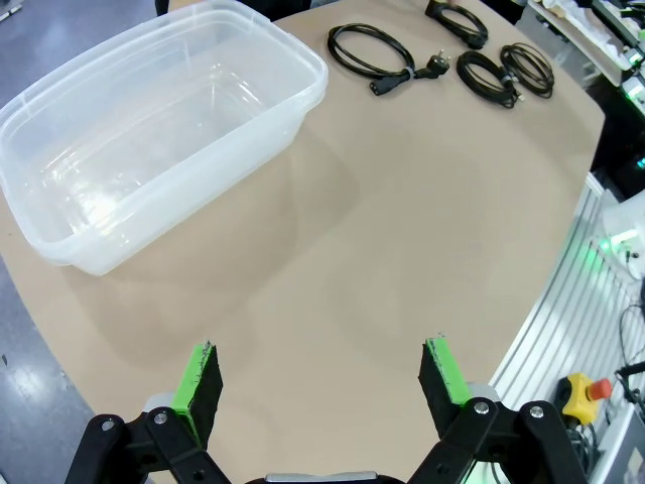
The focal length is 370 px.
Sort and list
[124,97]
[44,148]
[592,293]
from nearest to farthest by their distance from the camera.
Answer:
[44,148]
[124,97]
[592,293]

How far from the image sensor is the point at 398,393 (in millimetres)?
351

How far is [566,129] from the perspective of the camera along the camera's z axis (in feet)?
2.081

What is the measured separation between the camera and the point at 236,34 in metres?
0.400

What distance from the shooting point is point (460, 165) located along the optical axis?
1.627 feet

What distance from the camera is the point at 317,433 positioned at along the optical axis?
0.319m

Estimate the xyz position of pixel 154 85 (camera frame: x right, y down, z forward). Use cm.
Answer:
(-21.4, -20.7, 40.2)

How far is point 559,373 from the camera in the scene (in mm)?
572

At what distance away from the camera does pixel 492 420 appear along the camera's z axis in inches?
3.38

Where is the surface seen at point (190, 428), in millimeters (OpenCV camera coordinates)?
(-39, 54, 95)

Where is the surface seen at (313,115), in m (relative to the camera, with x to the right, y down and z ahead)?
(-0.011, -0.176, 0.467)

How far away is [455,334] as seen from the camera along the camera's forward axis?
39.2cm

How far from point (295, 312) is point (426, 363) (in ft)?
0.800

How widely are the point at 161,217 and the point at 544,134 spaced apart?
0.674 metres

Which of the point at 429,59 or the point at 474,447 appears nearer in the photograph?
the point at 474,447

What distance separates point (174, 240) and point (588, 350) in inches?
31.11

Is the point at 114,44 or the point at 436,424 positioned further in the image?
the point at 114,44

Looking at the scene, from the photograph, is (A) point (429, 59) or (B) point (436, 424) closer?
(B) point (436, 424)

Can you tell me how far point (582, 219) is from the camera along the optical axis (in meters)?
0.753

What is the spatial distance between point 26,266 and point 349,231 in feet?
1.213

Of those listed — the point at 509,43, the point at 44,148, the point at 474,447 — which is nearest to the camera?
the point at 474,447

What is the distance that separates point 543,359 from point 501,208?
0.320 m

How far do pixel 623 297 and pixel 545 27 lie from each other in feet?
11.448
